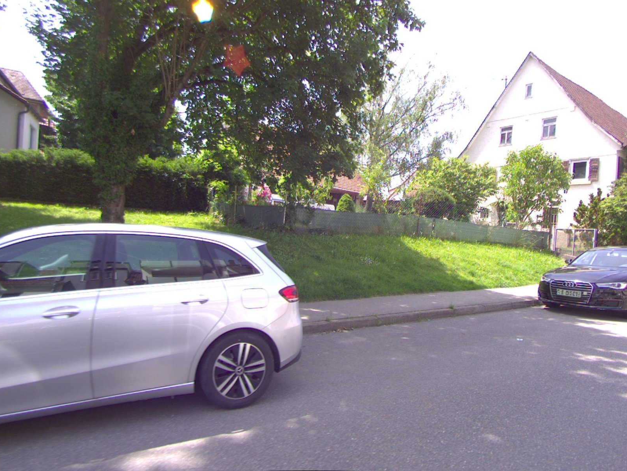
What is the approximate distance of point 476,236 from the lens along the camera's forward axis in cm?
1483

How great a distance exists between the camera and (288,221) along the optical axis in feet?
38.4

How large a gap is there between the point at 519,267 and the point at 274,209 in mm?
8274

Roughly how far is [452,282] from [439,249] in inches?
87.7

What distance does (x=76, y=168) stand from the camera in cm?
1551

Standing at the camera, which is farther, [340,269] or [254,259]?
[340,269]

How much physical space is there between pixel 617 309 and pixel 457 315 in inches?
127

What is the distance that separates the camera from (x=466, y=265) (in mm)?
11926

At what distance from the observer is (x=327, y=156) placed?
11879 millimetres

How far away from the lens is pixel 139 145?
33.7 ft

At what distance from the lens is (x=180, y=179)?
54.1 feet

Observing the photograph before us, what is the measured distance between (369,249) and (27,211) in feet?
36.4

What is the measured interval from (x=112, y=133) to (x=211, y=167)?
7805 millimetres

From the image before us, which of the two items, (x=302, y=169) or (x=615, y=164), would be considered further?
(x=615, y=164)

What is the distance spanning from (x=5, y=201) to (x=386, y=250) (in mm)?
13152

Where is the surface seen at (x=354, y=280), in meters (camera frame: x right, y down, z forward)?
(0.95, 0.99, 8.84)

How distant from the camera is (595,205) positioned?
19537mm

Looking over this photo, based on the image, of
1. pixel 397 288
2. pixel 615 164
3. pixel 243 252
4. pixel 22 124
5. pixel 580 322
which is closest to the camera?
pixel 243 252

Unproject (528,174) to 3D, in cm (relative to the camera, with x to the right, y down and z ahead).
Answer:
(900, -246, 1621)

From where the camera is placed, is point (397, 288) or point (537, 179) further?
point (537, 179)

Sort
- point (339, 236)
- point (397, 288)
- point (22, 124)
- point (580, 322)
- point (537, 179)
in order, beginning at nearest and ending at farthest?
point (580, 322)
point (397, 288)
point (339, 236)
point (537, 179)
point (22, 124)

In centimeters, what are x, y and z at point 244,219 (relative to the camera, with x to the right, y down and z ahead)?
(-239, -53, 1343)

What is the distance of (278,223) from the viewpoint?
1166 cm
